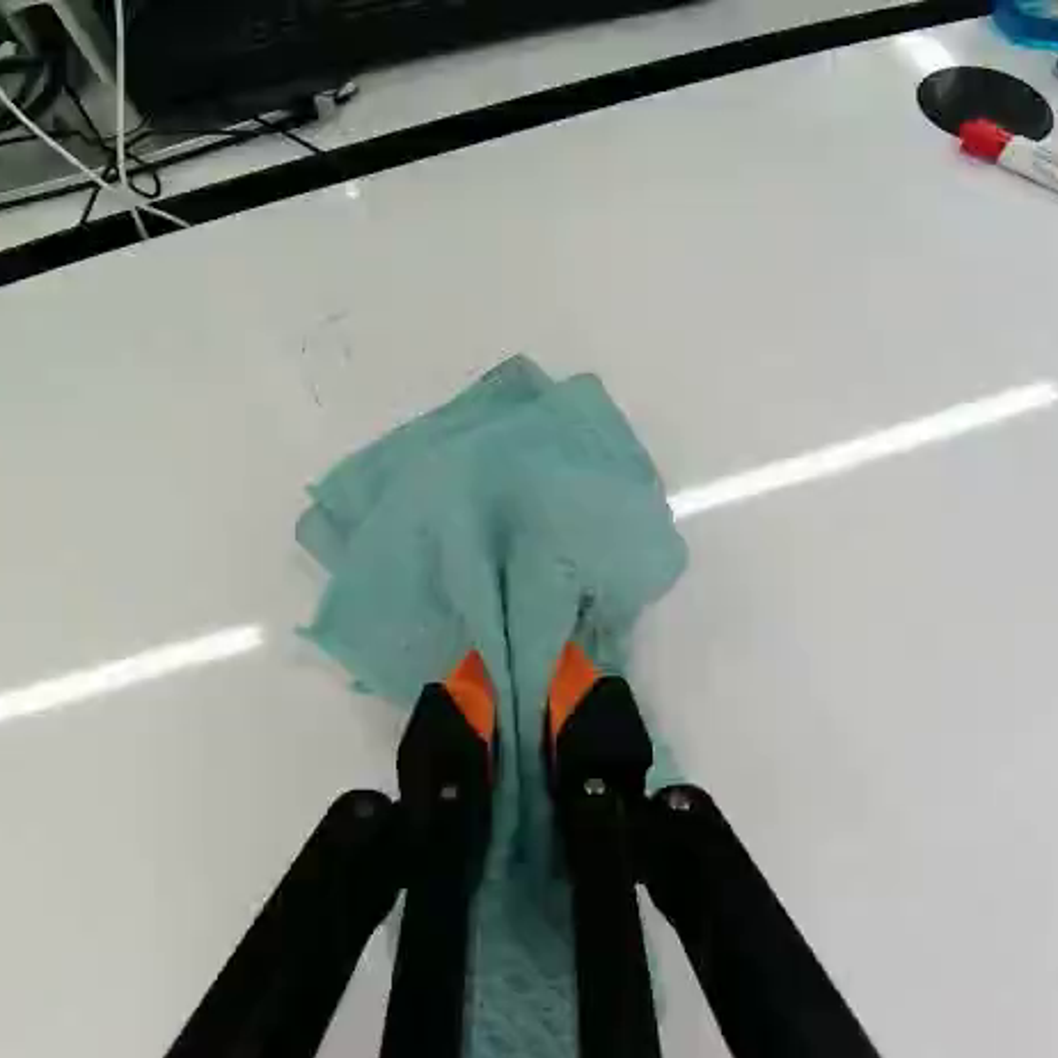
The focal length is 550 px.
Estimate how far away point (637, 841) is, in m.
0.12
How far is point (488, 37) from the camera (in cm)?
40.1
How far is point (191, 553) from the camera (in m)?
0.27
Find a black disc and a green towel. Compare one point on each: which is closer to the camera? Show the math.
Black disc: pixel (967, 92), depth: about 36.1 cm
Green towel: pixel (504, 527), depth: about 17.8 cm
Compare the depths: 17.8 < 36.1
Closer: green towel
